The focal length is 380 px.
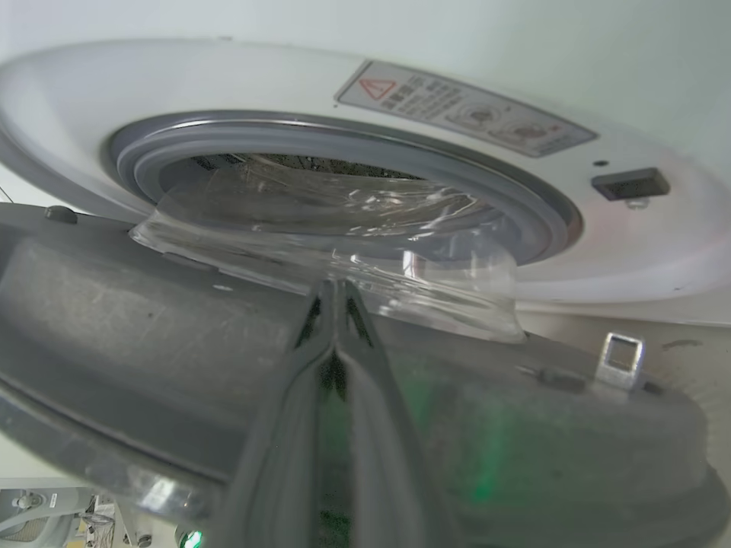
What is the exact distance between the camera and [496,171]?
176mm

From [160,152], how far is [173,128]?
0.089ft

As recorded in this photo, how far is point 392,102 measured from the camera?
0.422ft

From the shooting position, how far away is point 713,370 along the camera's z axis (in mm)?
499

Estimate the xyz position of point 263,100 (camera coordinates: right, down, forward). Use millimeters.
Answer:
(-38, -65, 136)

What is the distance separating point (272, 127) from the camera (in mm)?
153

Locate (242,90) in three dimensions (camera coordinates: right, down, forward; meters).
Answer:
(-0.044, -0.066, 0.130)

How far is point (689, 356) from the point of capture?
0.519 metres

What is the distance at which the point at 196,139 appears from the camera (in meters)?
0.166

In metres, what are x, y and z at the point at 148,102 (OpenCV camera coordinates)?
(-0.088, -0.070, 0.142)

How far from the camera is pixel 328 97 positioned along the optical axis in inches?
5.17

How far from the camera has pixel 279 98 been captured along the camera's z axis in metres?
0.134

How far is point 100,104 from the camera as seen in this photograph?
0.473 ft
